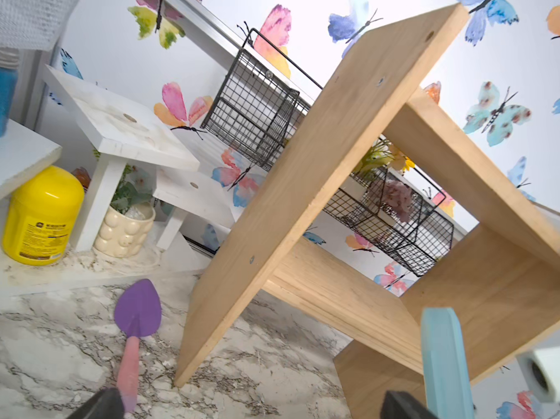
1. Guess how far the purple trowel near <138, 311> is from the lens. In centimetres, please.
44
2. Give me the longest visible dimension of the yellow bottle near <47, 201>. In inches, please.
5
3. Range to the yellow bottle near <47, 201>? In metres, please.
0.34
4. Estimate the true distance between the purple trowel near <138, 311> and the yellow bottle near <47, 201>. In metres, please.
0.19
